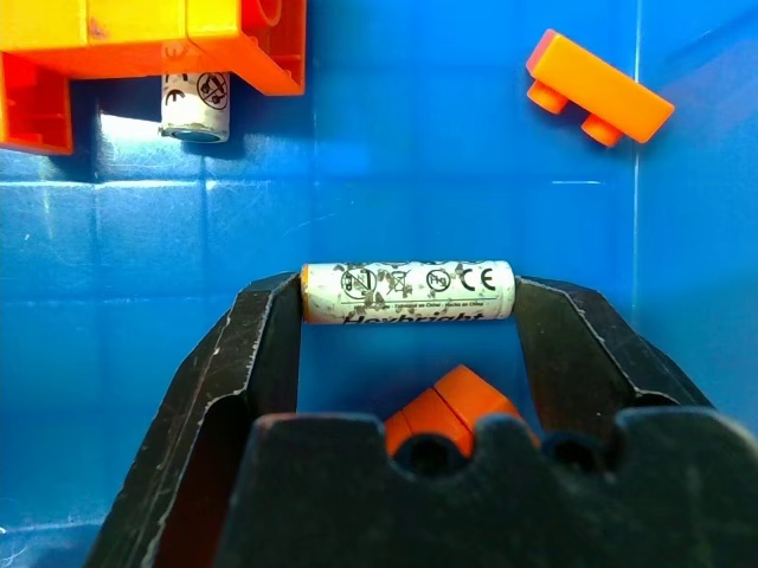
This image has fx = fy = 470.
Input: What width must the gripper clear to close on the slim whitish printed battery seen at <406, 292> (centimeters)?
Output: 1.3 cm.
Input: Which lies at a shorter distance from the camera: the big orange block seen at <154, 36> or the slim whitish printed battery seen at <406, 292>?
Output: The big orange block.
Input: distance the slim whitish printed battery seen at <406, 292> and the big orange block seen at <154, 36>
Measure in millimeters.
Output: 68 mm.
